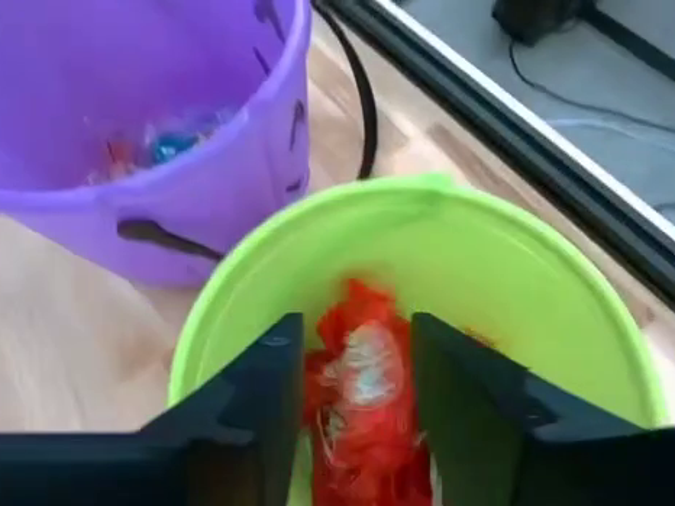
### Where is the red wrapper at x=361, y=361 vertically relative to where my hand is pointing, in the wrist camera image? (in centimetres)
5.2 cm down

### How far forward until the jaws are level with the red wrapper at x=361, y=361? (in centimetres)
7.1 cm

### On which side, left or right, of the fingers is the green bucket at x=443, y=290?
Right

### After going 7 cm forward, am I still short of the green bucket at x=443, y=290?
Yes

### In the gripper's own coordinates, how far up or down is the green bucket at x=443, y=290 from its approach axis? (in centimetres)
3.5 cm down

